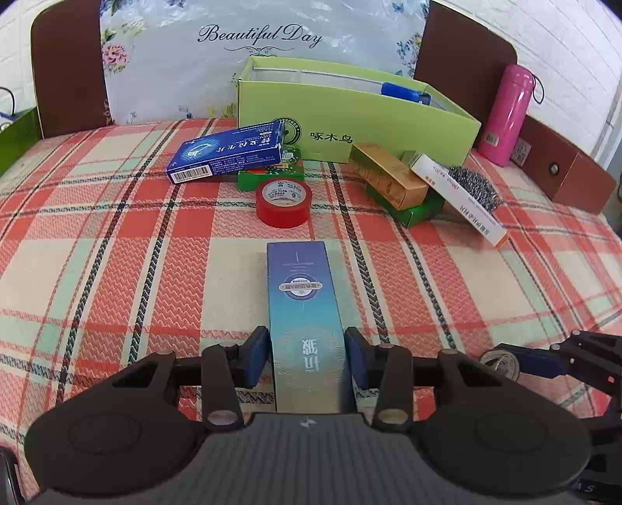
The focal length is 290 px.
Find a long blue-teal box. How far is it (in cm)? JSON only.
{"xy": [303, 311], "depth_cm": 14.8}
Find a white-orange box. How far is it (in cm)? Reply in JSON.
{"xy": [459, 198], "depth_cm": 22.6}
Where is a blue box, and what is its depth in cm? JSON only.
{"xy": [228, 154], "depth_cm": 23.1}
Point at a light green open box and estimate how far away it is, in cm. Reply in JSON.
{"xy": [350, 117], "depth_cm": 26.5}
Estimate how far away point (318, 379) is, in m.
0.122
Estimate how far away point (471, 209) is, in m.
0.225
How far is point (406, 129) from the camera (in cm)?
27.7
